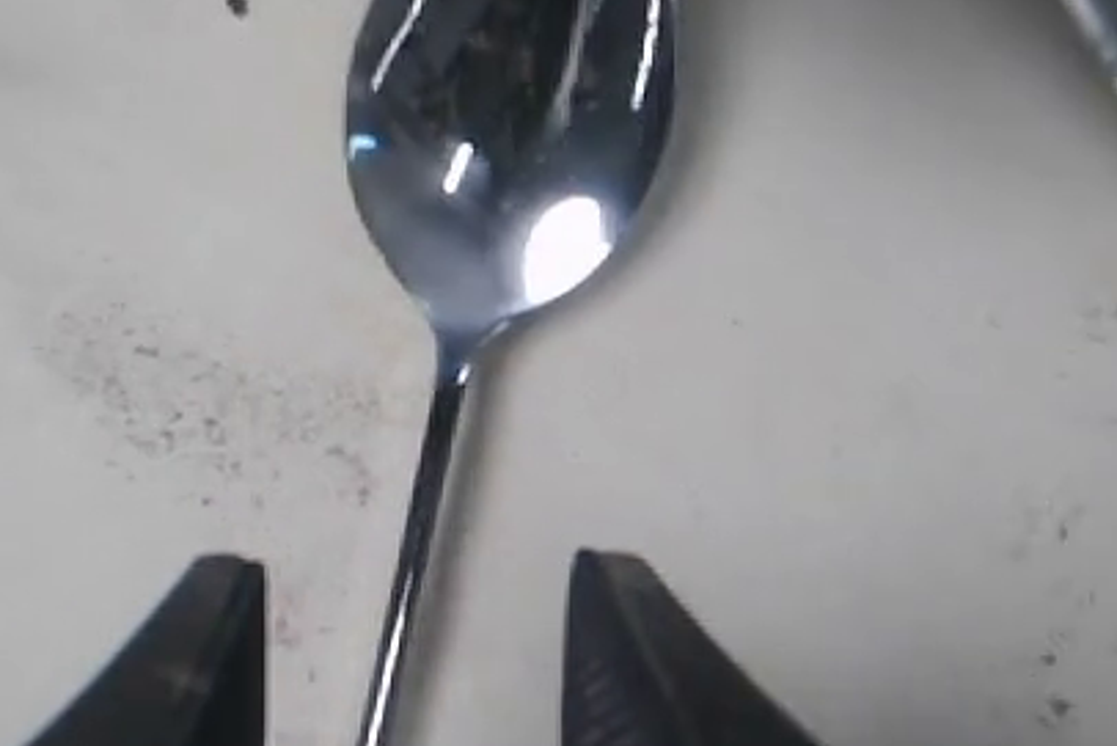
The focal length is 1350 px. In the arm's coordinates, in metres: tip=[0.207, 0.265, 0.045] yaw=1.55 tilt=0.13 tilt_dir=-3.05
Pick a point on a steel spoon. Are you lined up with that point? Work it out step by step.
Steel spoon: at (513, 141)
Where the gripper would land: (421, 453)
Gap right in the picture: about 0.009 m
Gap up in the picture: about 0.040 m
Picture right, in the arm's axes = (cos(yaw), sin(yaw)) = (cos(1.55), sin(1.55)) = (0.021, 1.000)
Picture up, in the arm's axes = (-sin(yaw), cos(yaw)) = (-1.000, 0.021)
Move = gap right * picture right + gap up * picture up = 0.009 * (0.021, 1.000) + 0.040 * (-1.000, 0.021) = (-0.040, 0.010) m
Target = tip + move = (0.207, 0.265) + (-0.040, 0.010) = (0.167, 0.275) m
Length of the move = sqrt((-0.040)^2 + 0.010^2) = 0.041 m
Lined up (within 0.02 m)? 0.041 >= 0.02, so no
